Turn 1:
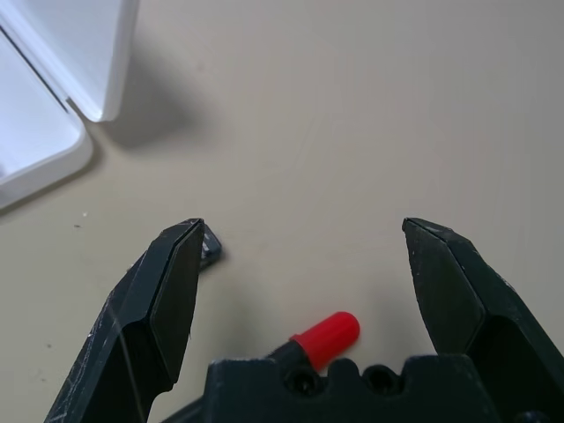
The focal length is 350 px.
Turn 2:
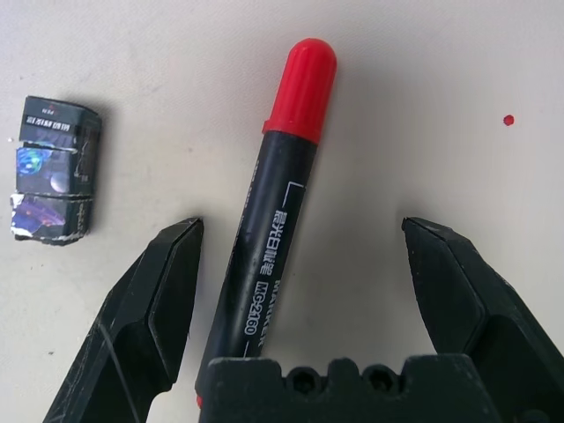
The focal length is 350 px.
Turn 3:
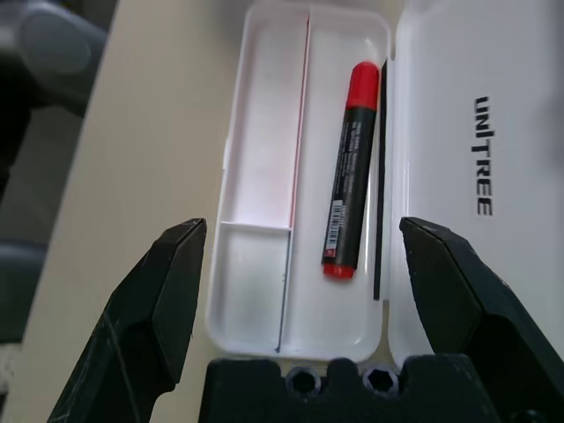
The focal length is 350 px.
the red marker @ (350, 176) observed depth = 18.7 cm
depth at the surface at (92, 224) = 19.4 cm
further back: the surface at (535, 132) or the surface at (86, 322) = the surface at (86, 322)
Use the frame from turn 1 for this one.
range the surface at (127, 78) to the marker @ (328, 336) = 20.0 cm
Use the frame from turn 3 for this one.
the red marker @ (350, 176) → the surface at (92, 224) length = 14.6 cm
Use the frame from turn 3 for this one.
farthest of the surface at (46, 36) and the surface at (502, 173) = the surface at (46, 36)
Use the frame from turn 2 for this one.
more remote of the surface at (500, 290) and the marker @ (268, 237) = the marker @ (268, 237)
